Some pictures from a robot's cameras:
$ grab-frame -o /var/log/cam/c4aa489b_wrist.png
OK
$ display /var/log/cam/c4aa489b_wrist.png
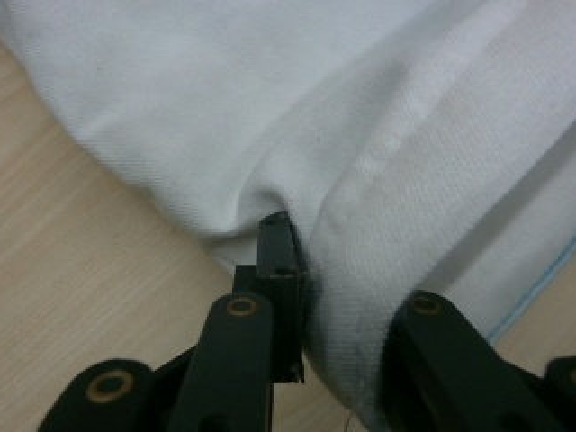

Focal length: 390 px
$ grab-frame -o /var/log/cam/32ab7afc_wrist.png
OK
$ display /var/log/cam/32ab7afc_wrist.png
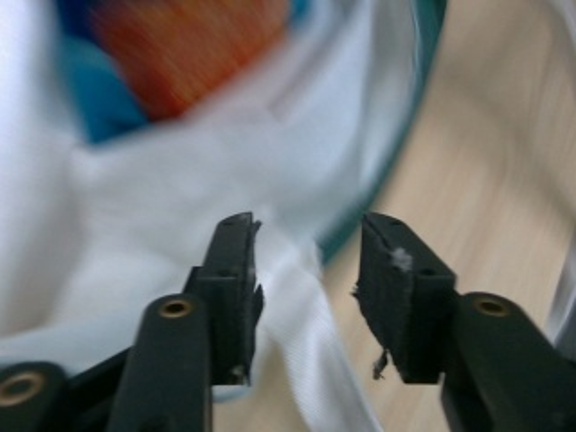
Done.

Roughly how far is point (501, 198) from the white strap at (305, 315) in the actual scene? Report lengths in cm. 13.7 centimetres
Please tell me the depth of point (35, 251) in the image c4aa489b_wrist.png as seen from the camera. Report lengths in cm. 15.5 centimetres
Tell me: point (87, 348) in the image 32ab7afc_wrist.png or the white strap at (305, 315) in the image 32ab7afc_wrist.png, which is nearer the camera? point (87, 348) in the image 32ab7afc_wrist.png
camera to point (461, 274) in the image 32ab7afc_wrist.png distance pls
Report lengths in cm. 19.9 centimetres
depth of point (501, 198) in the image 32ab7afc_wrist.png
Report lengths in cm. 22.5 centimetres
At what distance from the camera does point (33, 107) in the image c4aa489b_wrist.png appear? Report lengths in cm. 17.2 centimetres
